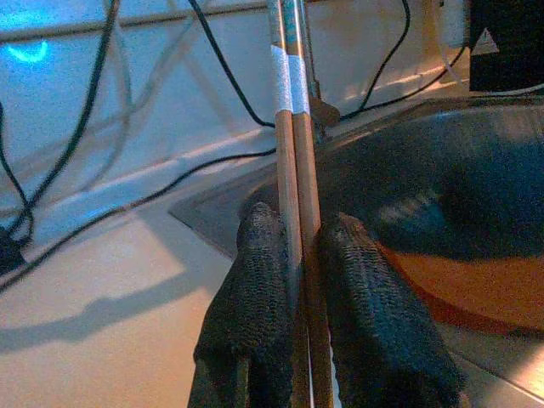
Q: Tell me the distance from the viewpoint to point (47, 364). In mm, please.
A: Point (47, 364) sits about 205 mm away.
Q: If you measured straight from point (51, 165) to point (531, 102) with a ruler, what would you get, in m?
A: Straight line: 0.622 m.
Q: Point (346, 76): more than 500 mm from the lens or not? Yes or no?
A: Yes.
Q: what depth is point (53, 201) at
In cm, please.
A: Roughly 37.1 cm.
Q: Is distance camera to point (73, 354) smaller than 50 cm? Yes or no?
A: Yes.
